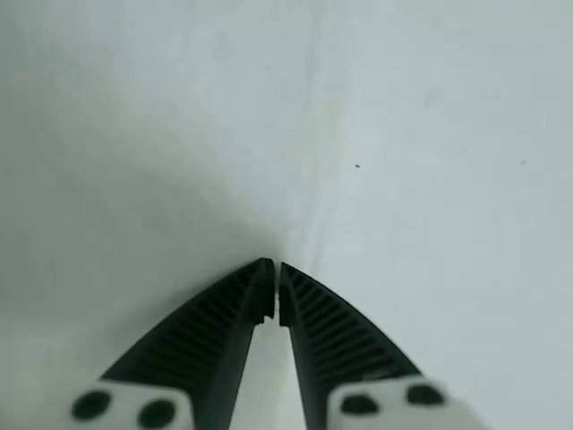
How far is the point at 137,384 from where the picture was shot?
0.265 feet

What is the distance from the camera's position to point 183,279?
116mm

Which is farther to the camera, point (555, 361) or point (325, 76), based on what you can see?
point (555, 361)

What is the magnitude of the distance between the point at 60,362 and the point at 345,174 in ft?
0.319

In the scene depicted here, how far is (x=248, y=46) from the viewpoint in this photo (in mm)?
108

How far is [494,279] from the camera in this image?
0.137 m

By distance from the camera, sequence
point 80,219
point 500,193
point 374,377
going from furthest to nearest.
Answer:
point 500,193 > point 80,219 > point 374,377

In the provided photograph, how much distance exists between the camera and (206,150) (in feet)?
0.364

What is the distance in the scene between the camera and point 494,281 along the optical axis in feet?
0.451

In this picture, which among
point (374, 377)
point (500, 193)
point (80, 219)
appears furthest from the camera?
point (500, 193)

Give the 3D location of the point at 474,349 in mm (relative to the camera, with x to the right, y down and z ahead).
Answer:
(62, 47, 141)

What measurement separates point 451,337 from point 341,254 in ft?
0.167

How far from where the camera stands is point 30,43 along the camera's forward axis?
9.8cm

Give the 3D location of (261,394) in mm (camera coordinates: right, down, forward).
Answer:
(-11, 57, 128)

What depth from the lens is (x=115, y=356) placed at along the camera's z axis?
117 mm

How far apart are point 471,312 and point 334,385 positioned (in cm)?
7.6

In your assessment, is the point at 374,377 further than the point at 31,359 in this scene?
No

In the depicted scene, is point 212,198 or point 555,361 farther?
point 555,361

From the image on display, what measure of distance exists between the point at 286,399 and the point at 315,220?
59 millimetres

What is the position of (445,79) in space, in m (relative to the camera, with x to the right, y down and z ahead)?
(0.044, -0.040, 0.120)

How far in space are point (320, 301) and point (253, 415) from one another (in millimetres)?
51

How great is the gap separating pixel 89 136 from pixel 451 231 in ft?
0.360

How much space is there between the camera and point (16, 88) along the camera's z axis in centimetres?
9.9
